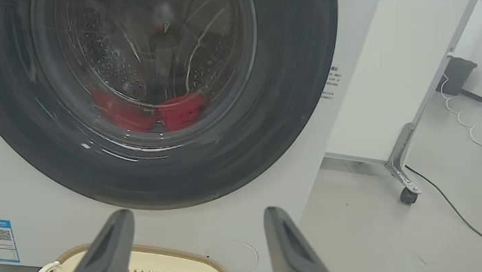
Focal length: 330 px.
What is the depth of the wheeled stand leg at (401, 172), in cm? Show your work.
Real size ≈ 22.7 cm
Endpoints: (398, 136), (405, 204)
Apparent size = √((405 - 398)² + (204 - 136)²) = 68 px
Distance = focal length × real size / apparent size = 330 × 22.7 / 68 = 110.2 cm
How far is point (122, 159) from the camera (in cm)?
46.8
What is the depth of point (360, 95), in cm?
102.9
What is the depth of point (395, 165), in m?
1.130
